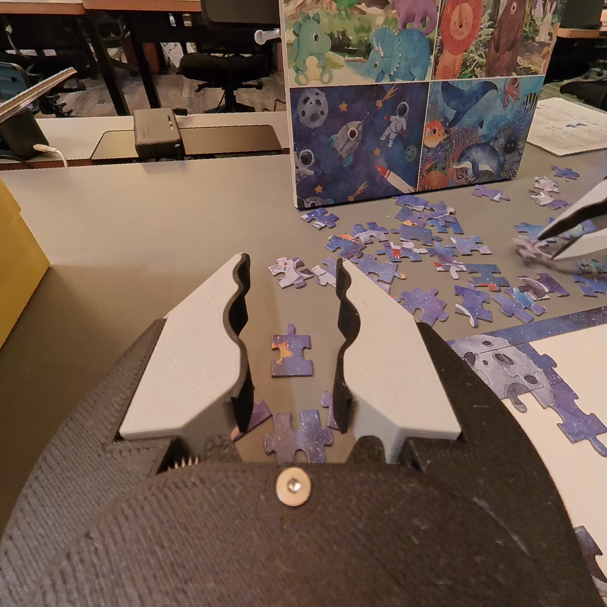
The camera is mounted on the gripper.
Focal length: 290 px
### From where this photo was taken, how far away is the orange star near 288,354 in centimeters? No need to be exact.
20

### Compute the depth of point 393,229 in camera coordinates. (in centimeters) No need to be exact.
30

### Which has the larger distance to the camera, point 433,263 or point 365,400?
point 433,263

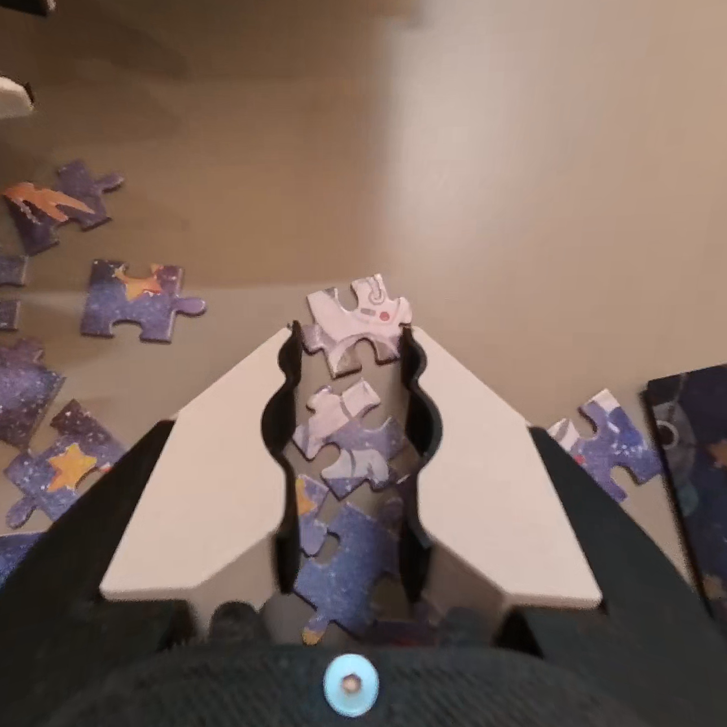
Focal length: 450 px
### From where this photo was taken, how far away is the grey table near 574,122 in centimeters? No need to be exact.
17

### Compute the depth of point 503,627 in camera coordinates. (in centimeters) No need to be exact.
6

